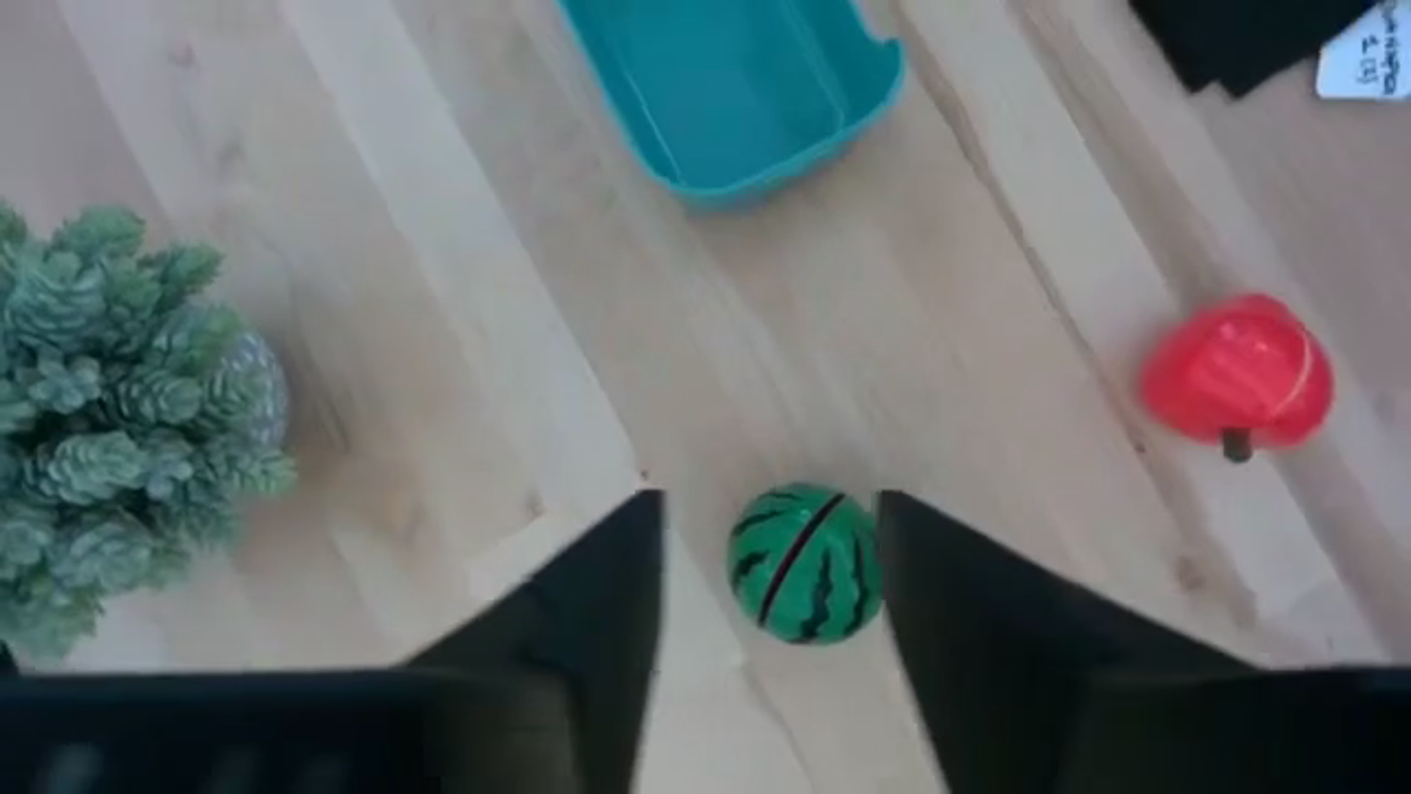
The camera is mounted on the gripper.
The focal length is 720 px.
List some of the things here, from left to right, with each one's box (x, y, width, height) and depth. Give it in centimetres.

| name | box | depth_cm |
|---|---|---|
| green potted succulent | [0, 203, 295, 454] | 21.6 |
| teal plastic container | [560, 0, 344, 207] | 30.4 |
| green toy watermelon | [728, 483, 154, 161] | 24.5 |
| red toy apple | [1140, 296, 194, 167] | 24.9 |

